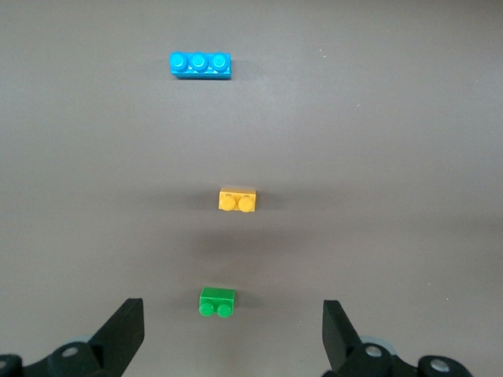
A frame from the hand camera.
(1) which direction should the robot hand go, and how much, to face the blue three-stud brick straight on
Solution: 0.055 meters to the left, 0.232 meters up
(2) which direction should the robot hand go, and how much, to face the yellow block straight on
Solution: 0.026 meters to the left, 0.017 meters up
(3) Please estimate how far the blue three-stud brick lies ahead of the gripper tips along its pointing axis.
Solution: 0.335 meters
